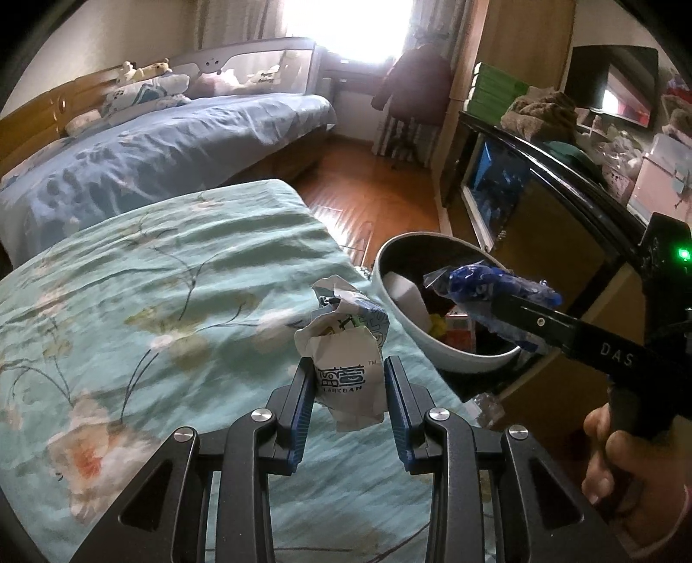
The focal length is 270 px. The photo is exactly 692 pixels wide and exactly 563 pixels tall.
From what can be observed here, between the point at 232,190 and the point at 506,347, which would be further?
the point at 232,190

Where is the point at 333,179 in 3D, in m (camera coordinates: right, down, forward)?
(-0.104, -0.728, 1.543)

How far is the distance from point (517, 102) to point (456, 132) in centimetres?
58.2

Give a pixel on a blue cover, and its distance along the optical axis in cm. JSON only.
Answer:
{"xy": [151, 143], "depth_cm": 40.2}

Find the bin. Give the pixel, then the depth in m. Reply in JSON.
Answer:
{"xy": [432, 341], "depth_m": 0.219}

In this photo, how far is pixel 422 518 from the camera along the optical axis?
0.110m

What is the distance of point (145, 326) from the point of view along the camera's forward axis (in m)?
0.164

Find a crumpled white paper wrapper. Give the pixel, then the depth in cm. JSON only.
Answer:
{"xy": [346, 346], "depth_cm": 10.7}

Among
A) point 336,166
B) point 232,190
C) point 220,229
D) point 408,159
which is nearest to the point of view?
point 220,229

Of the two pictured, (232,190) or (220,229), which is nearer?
(220,229)

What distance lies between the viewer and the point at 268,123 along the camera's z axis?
821 mm

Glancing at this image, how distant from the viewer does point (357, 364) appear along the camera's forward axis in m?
0.105

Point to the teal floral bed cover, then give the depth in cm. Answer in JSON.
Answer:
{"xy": [151, 303], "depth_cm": 17.9}

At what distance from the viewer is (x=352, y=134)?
2.162 metres

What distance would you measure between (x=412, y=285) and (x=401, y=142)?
218.0 cm

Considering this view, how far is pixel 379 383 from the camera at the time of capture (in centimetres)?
10.5

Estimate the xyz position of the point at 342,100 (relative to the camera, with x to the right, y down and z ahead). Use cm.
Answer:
(-7.0, -177.9, 194.4)

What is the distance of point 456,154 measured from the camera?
45.42 inches

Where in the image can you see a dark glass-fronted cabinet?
[540, 208]

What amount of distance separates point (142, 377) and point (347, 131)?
257.0cm

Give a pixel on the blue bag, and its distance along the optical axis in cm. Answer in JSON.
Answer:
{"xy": [488, 282], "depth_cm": 16.1}

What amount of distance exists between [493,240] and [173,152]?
2.870ft

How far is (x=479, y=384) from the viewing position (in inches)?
9.39
